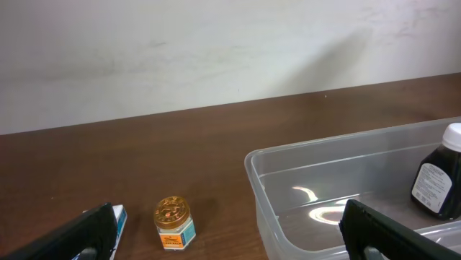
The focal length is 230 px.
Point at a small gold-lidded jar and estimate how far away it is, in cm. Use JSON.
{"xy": [173, 220], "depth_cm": 24.6}
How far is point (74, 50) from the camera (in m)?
0.511
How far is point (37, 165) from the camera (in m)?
0.440
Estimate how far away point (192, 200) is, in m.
0.336
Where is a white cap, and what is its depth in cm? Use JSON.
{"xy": [449, 138], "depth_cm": 24.9}
